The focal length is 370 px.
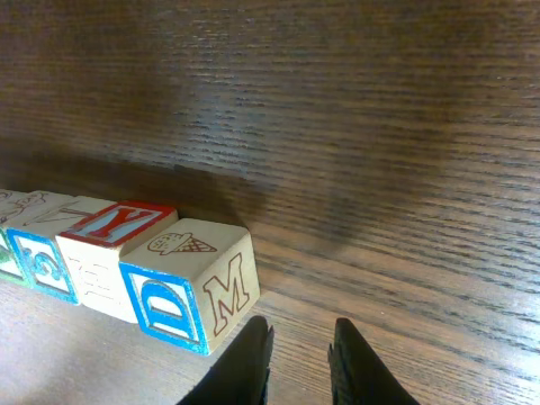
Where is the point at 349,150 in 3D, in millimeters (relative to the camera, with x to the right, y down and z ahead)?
(22, -14, 98)

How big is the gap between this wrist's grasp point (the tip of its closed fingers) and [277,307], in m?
0.043

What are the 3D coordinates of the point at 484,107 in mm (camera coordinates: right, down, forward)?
(48, -21, 78)

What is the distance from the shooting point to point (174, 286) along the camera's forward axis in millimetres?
105

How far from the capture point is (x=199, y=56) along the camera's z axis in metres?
0.110

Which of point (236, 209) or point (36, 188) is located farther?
point (36, 188)

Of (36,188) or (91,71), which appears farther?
(36,188)

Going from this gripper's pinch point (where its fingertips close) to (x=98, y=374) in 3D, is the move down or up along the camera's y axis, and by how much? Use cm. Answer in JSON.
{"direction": "down", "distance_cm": 7.9}

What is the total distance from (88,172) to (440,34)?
145mm

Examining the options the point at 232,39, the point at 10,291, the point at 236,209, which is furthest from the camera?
the point at 10,291

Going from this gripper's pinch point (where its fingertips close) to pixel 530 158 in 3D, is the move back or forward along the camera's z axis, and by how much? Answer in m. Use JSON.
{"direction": "back", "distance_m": 0.018}

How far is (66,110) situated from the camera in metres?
0.152

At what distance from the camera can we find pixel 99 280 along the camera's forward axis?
12.7 cm

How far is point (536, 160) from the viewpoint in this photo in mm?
77

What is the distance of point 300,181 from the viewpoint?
0.109m

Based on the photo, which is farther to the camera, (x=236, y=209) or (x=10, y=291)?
(x=10, y=291)

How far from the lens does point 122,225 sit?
0.429 ft

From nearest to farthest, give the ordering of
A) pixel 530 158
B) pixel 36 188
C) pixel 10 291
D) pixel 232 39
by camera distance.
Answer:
1. pixel 530 158
2. pixel 232 39
3. pixel 36 188
4. pixel 10 291

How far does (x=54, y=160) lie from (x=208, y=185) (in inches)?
3.43

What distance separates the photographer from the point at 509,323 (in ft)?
0.309

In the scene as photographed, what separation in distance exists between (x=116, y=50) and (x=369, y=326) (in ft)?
0.411

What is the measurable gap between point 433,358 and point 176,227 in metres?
0.096

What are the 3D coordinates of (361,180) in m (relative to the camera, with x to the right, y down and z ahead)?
(0.025, -0.006, 0.099)

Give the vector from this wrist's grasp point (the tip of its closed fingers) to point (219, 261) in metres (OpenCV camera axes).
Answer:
(-0.022, -0.017, 0.016)

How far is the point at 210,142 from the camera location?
0.121m

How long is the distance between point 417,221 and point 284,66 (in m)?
0.055

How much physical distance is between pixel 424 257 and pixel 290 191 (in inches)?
1.71
